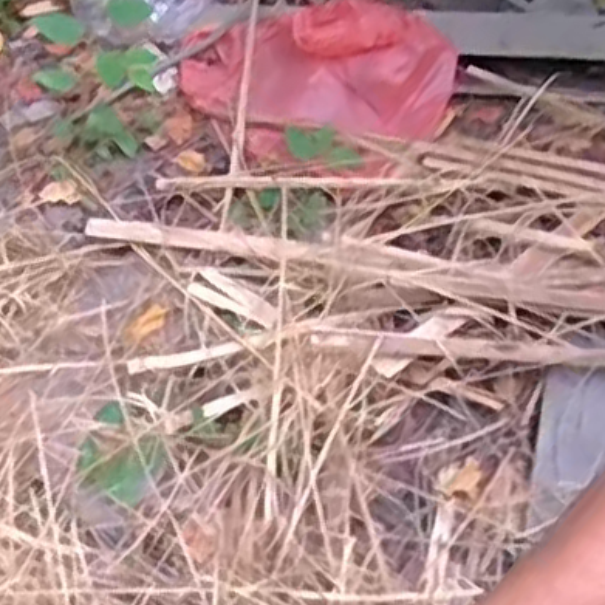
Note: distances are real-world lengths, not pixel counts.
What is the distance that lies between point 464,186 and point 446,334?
271mm

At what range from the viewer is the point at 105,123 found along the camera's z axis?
126.0 centimetres

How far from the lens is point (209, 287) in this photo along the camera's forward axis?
1.12m

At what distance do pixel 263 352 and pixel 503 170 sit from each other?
0.42 meters

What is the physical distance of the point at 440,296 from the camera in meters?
1.05

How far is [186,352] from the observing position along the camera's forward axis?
105.2 cm

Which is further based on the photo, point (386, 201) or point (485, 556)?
point (386, 201)

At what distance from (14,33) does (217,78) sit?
34.1 centimetres

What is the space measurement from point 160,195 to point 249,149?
14.9cm

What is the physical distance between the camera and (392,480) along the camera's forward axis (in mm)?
973

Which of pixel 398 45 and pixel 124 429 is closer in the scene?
pixel 124 429

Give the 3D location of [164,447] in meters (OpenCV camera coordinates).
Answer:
(-0.136, 0.142, 0.985)

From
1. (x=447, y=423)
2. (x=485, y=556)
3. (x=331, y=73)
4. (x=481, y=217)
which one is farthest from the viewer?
(x=331, y=73)

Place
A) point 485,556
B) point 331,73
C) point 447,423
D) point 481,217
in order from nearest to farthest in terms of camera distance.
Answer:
point 485,556 < point 447,423 < point 481,217 < point 331,73

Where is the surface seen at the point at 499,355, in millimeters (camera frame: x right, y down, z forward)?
(203, 53, 1041)

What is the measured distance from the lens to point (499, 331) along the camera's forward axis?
3.455 ft

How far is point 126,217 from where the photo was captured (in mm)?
1216

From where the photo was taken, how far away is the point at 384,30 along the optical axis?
1360mm

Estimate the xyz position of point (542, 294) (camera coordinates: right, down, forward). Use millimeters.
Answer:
(257, -9, 1072)

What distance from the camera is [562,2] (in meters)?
1.51

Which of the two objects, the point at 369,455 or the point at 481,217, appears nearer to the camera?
the point at 369,455

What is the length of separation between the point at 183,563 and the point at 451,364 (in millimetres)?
338

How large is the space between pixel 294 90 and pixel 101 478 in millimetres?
627
